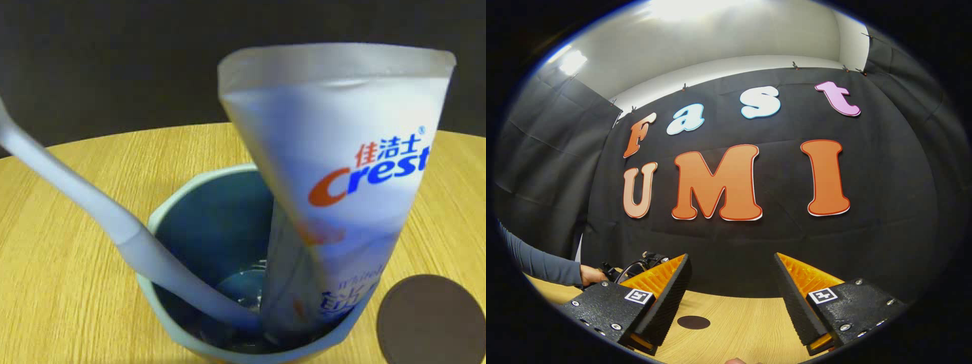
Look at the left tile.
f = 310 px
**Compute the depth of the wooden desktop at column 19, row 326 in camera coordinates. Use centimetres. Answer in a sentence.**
Along the camera's viewing axis, the wooden desktop at column 19, row 326 is 18.8 cm out.

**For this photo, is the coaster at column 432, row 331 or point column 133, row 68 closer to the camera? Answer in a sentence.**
Of the coaster at column 432, row 331 and point column 133, row 68, the shallower in depth is the coaster at column 432, row 331.

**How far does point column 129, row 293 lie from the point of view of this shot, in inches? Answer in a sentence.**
Point column 129, row 293 appears at a camera distance of 8.5 in.

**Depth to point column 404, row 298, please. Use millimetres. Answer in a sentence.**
The estimated depth of point column 404, row 298 from the camera is 199 mm.

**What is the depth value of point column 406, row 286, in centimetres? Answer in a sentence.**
Point column 406, row 286 sits 20.8 cm from the camera.

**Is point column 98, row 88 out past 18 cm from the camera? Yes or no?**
Yes

